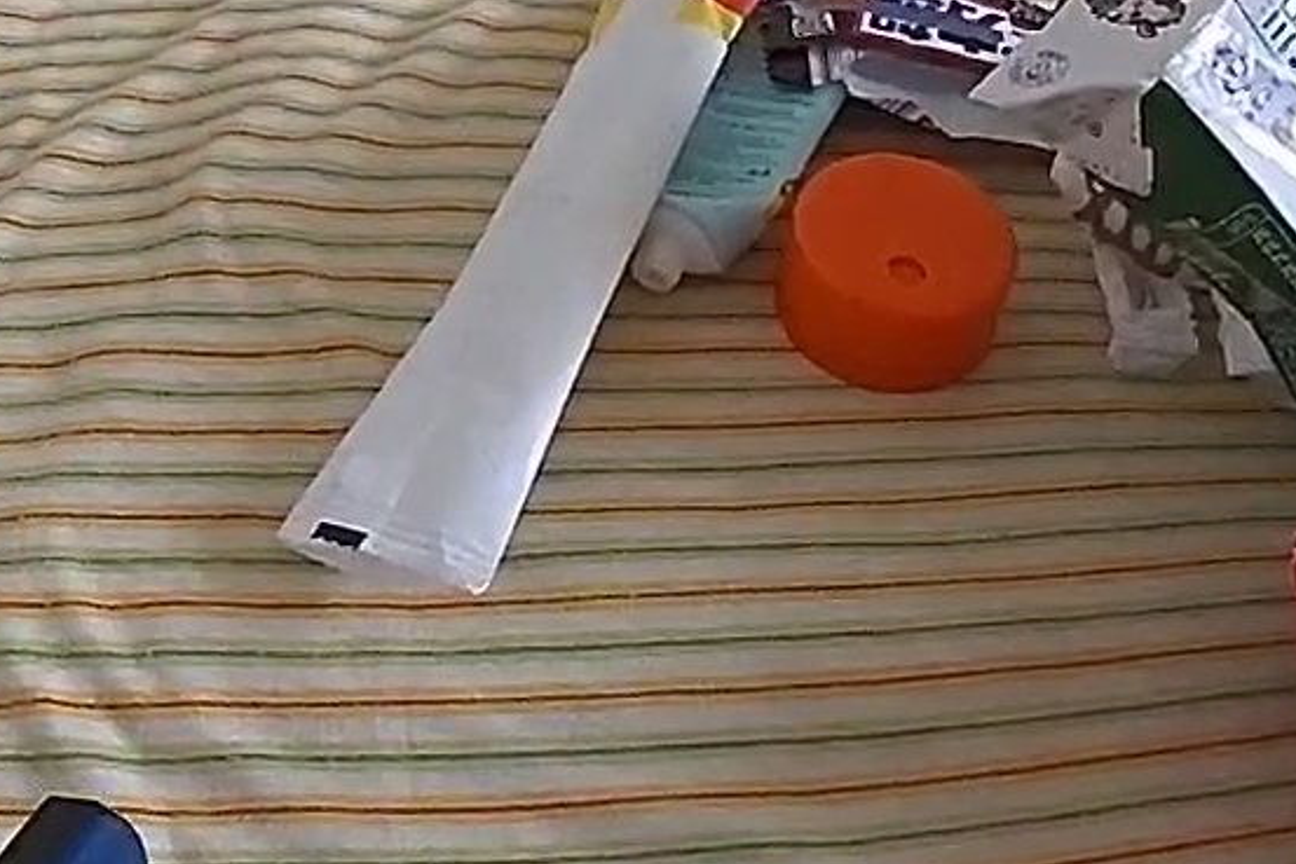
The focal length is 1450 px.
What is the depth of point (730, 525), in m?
0.263
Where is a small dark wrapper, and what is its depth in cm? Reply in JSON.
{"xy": [931, 15], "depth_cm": 32.3}
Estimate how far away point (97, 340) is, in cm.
26.4
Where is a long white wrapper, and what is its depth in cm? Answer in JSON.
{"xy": [533, 319], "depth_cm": 26.1}
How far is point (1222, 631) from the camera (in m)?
0.264
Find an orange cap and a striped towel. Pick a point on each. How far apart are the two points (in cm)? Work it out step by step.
Orange cap: at (901, 279), depth ≈ 27.6 cm
Striped towel: at (486, 813), depth ≈ 22.5 cm
Offset in the image plane ≈ 11.6 cm
Depth offset = 27.6 − 22.5 = 5.1 cm
Distance = √(offset in the image plane² + depth offset²) = √(11.6² + 5.1²) = 12.7 cm
